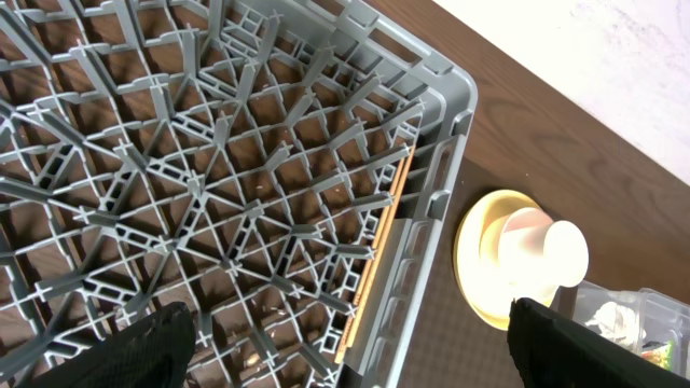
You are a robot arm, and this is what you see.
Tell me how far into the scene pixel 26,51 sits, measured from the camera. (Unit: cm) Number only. 28.0
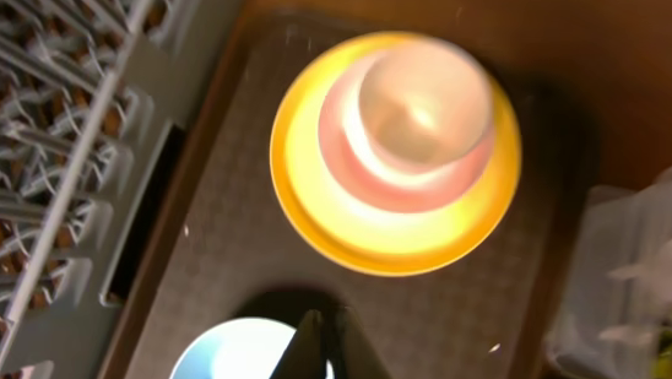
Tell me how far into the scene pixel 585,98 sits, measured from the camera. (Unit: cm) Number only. 32.3
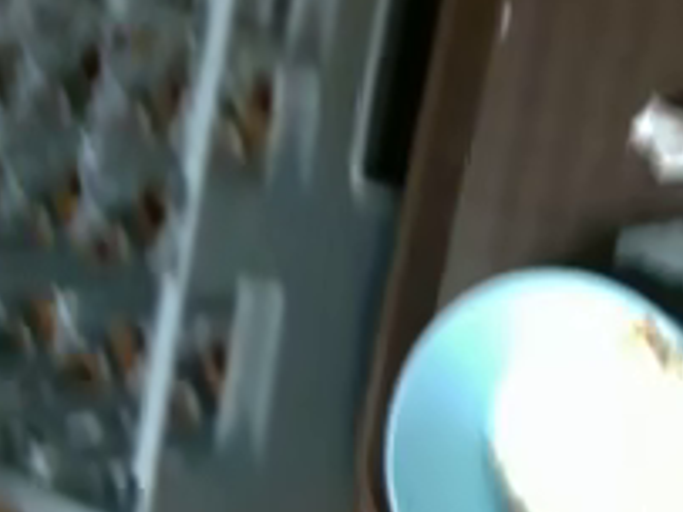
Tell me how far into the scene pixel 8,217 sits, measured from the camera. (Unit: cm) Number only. 53.7
